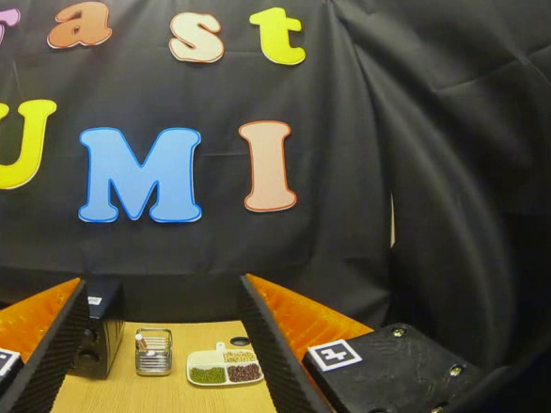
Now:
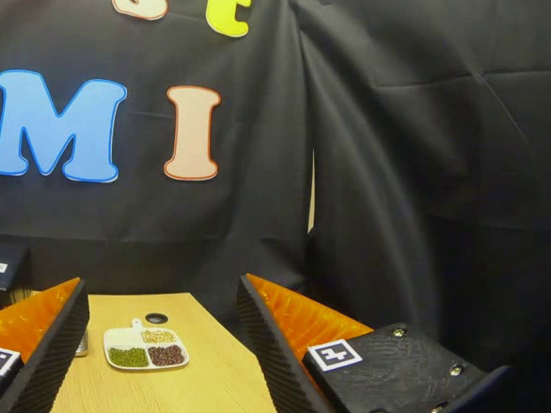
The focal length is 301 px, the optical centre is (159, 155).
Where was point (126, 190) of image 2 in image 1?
[211, 226]
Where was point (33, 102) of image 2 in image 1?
[116, 155]
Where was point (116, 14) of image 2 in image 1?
[177, 62]
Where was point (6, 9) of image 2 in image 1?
[75, 71]
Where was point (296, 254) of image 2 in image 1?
[380, 270]
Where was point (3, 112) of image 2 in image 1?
[90, 167]
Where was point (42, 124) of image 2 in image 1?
[127, 175]
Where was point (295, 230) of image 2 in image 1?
[377, 247]
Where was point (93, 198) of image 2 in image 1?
[180, 236]
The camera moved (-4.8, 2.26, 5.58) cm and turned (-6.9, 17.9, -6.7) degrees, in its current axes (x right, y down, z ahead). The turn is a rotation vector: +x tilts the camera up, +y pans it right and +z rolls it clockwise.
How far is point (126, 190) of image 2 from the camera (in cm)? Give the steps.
Match in image 1: (211, 226)
Lens distortion: too large to triangulate
Estimated depth ~ 77.3 cm
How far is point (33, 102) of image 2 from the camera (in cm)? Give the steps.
Match in image 1: (116, 155)
Lens distortion: too large to triangulate
Estimated depth ~ 72.2 cm
